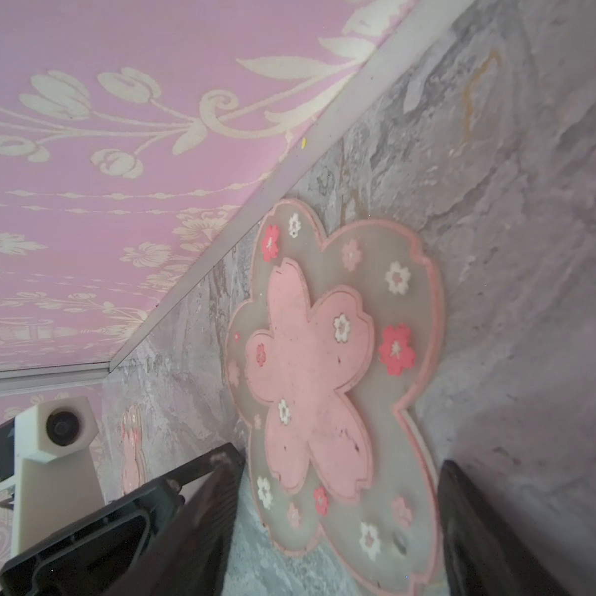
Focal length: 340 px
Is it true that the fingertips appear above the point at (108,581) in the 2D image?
yes
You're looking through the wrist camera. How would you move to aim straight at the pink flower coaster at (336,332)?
0.003 meters to the right and 0.012 meters up
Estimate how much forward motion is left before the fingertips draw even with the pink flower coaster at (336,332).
approximately 0.052 meters
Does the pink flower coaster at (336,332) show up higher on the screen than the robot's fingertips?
yes
